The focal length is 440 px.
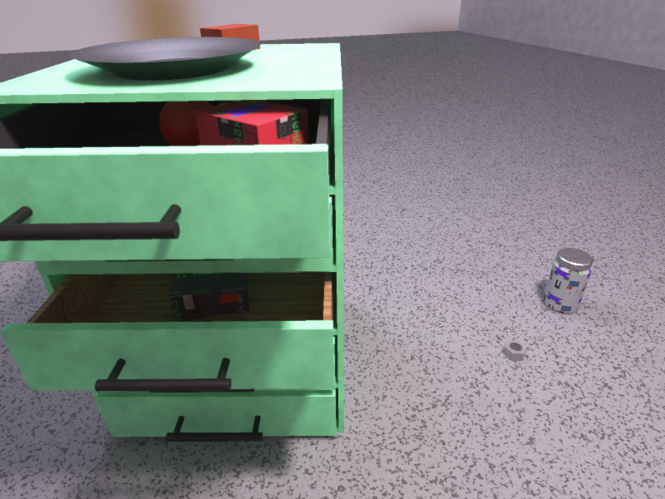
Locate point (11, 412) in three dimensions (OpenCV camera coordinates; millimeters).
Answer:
(-488, 247, 676)

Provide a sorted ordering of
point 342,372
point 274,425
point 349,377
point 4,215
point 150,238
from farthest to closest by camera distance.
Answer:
1. point 349,377
2. point 274,425
3. point 342,372
4. point 4,215
5. point 150,238

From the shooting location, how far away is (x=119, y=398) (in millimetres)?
583

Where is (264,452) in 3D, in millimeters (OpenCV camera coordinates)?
(-93, 279, 611)

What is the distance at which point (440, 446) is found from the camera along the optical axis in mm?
615

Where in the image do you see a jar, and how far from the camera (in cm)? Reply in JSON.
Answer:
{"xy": [568, 279], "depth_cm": 80.8}

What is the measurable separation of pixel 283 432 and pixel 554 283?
56.2 centimetres

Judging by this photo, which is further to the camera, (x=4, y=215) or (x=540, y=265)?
(x=540, y=265)

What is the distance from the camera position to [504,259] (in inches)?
39.92

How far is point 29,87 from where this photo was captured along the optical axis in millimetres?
419

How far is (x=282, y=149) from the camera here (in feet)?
0.937

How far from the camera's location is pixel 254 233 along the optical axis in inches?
12.42

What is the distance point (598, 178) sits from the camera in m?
1.399

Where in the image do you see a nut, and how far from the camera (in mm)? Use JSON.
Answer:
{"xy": [511, 349], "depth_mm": 746}

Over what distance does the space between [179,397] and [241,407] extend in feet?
0.265

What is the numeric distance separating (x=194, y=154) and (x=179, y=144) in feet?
0.779

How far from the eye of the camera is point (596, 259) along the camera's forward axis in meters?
1.005

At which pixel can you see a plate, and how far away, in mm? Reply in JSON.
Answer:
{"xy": [166, 53], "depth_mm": 537}

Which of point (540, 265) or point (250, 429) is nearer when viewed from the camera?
point (250, 429)

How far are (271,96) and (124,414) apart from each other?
471mm
